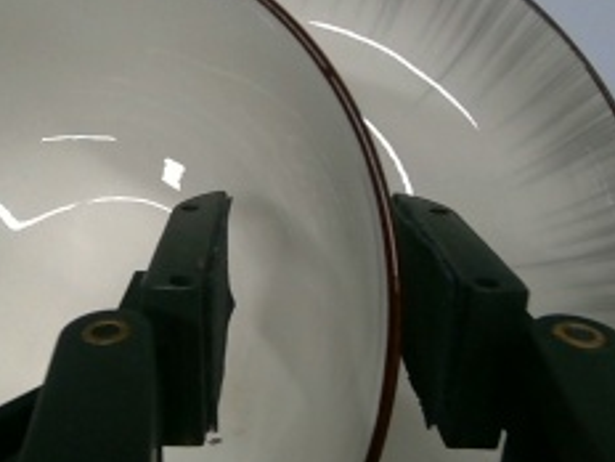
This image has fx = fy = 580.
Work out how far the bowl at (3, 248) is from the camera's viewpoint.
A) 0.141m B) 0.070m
A
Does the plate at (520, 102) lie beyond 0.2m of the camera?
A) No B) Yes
A
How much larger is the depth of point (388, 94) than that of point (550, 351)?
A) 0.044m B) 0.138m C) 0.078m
C
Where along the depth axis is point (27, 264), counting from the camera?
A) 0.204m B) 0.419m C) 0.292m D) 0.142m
D
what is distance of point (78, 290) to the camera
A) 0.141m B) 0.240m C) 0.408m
A
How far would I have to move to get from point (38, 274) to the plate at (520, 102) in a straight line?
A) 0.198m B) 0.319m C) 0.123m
C
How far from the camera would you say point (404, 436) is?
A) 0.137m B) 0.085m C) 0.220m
A
